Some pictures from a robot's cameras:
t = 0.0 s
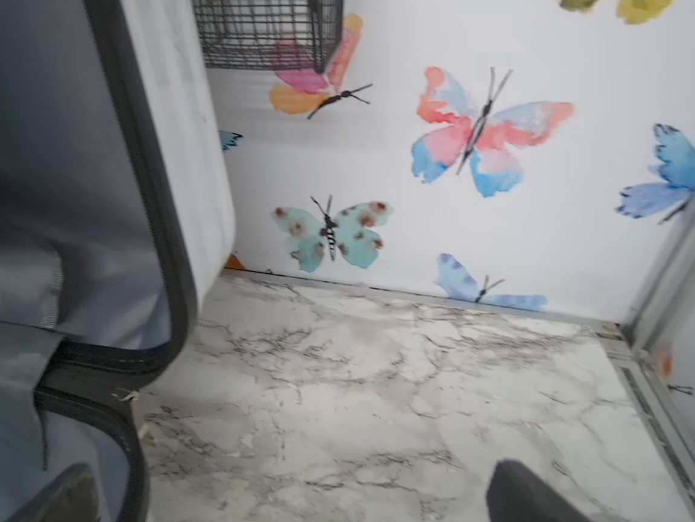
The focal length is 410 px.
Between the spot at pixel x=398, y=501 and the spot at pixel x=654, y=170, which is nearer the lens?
The spot at pixel x=398, y=501
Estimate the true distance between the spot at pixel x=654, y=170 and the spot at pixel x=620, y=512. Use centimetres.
29.7 cm
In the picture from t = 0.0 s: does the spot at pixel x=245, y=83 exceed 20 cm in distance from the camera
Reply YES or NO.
YES
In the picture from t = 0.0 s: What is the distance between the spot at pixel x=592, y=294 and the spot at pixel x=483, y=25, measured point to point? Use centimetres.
31.7 cm
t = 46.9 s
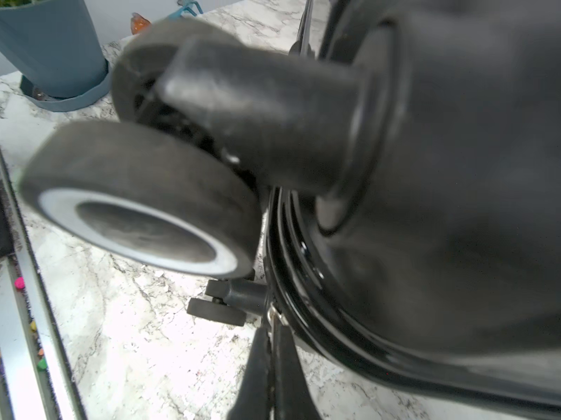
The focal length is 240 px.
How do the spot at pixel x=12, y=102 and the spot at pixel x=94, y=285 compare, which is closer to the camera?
The spot at pixel x=94, y=285
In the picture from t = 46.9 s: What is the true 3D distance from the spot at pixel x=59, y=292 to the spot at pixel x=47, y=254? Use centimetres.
4.9 cm
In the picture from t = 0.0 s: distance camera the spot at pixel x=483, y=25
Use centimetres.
39.2 cm
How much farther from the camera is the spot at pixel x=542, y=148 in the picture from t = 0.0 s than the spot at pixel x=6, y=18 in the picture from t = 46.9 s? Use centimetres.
19.1 cm
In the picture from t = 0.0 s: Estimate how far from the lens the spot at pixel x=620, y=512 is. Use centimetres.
34.2 cm
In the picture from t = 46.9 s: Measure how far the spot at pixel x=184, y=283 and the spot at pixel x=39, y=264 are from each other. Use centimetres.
16.4 cm
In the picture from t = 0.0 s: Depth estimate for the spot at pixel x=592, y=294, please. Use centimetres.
53.0 cm
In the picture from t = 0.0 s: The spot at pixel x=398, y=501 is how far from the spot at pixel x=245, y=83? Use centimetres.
40.2 cm
